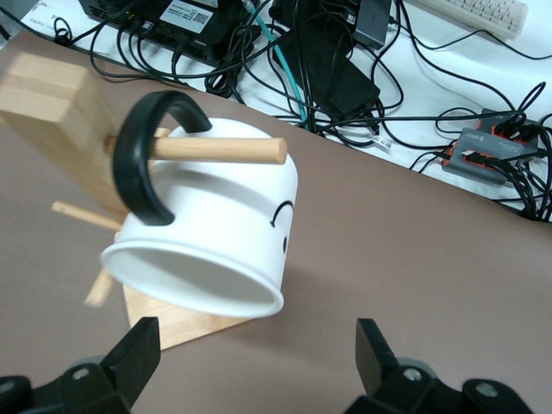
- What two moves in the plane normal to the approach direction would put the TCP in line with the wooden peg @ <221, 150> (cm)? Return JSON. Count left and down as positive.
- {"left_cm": 1.1, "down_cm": -8.8}
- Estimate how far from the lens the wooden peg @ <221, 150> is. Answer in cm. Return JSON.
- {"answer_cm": 12.4}
